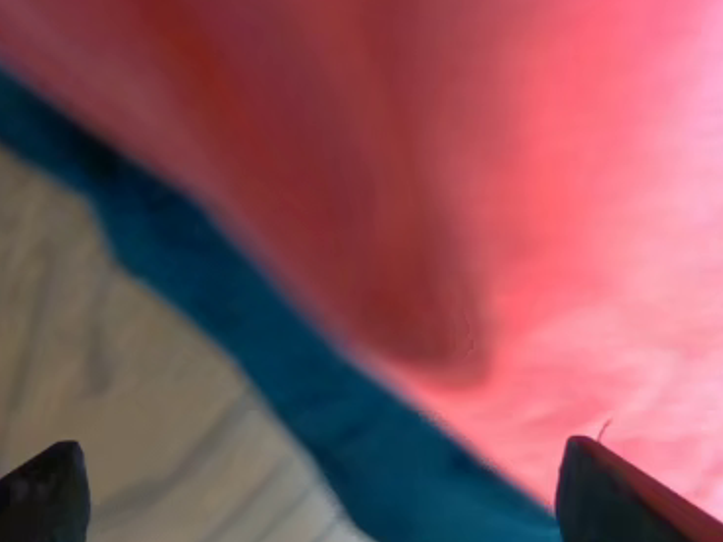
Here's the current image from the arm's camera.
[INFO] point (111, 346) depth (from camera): 190 mm.
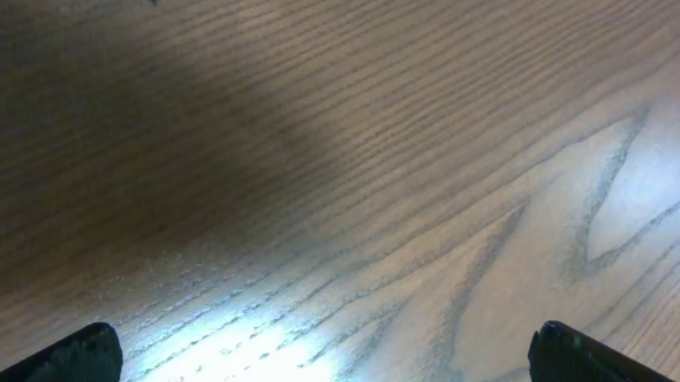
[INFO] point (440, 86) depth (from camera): 193 mm.
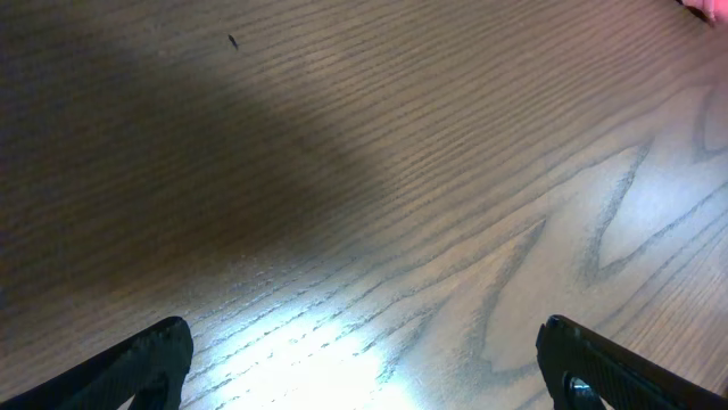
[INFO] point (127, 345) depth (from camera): 74 mm.
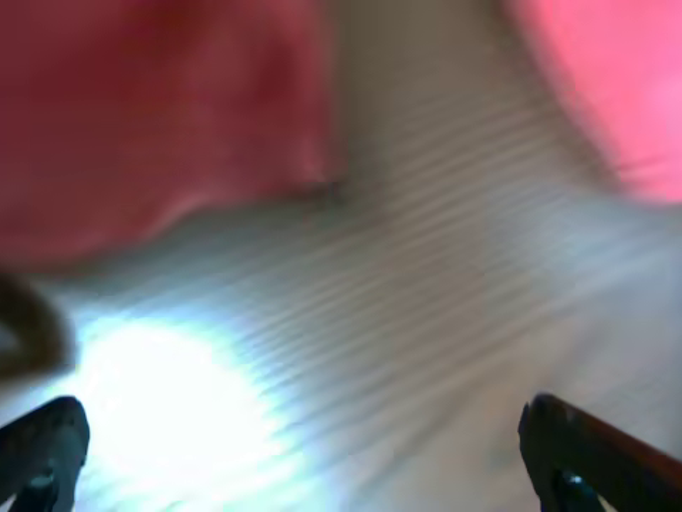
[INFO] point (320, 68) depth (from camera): 114 mm.
